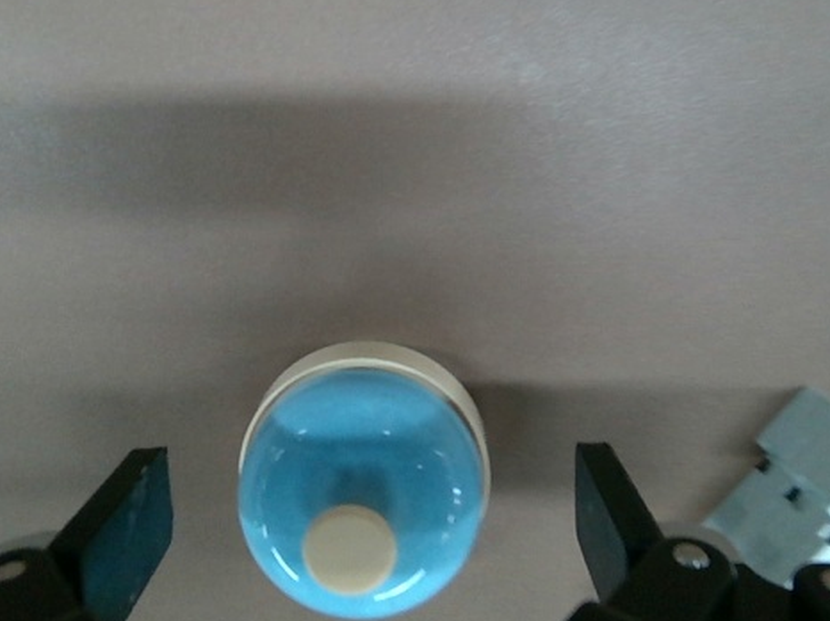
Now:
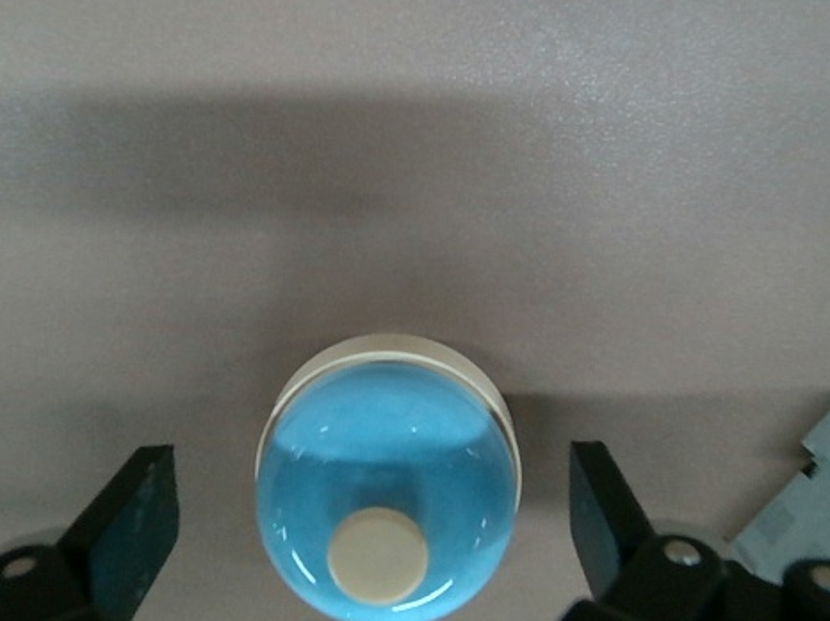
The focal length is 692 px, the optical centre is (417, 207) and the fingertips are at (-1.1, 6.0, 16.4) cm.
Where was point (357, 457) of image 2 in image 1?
[332, 458]
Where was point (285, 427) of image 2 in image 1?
[266, 431]
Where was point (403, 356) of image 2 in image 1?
[380, 362]
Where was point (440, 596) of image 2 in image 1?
[411, 588]
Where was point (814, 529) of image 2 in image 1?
[765, 522]
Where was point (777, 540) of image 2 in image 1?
[732, 532]
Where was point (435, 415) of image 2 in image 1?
[407, 419]
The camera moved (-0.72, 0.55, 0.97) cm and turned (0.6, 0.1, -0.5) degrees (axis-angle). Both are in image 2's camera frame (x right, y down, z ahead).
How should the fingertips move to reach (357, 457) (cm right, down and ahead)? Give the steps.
In image 1: (332, 458)
Lens distortion: small
Without the rotation = (332, 458) rotated by (-0.6, -0.1, 0.5) degrees = (328, 466)
Disparity in x = 328 − 357 = -29 px
Pixels from centre = 328 − 417 = -89 px
Depth = (focal length × move right − pixels from centre × move ahead) ÷ disparity = (692 × (-0.72) − (-89) × 0.97) ÷ (-29) = (-498.24 − (-86.33)) ÷ (-29) = -411.91 ÷ (-29) = 14.2 cm
Right of the camera = (x − centre x) × depth ÷ focal length = (357 − 417) × 14.2 ÷ 692 = -1.2 cm
Down from the camera = (y − centre y) × depth ÷ focal length = (457 − 207) × 14.2 ÷ 692 = 5.1 cm
From the fingertips = (right, down, depth) − fingertips = (-1.2, 5.1, 14.2) − (-1.1, 6.0, 16.4) = (-0.1, -0.9, -2.2) cm
Would closing now pinch that exact spot? maybe
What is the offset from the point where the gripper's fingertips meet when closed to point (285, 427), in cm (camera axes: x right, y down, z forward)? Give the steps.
In image 1: (266, 431)
Lens distortion: small
Without the rotation = (266, 431) rotated by (-0.6, -0.1, 0.5) degrees = (262, 438)
Disparity in x = 262 − 285 = -23 px
Pixels from centre = 262 − 417 = -155 px
Depth = (focal length × move right − pixels from centre × move ahead) ÷ disparity = (692 × (-0.72) − (-155) × 0.97) ÷ (-23) = (-498.24 − (-150.35)) ÷ (-23) = -347.89 ÷ (-23) = 15.1 cm
Right of the camera = (x − centre x) × depth ÷ focal length = (285 − 417) × 15.1 ÷ 692 = -2.9 cm
Down from the camera = (y − centre y) × depth ÷ focal length = (427 − 207) × 15.1 ÷ 692 = 4.8 cm
From the fingertips = (right, down, depth) − fingertips = (-2.9, 4.8, 15.1) − (-1.1, 6.0, 16.4) = (-1.8, -1.2, -1.3) cm
Would closing now pinch that exact spot? maybe
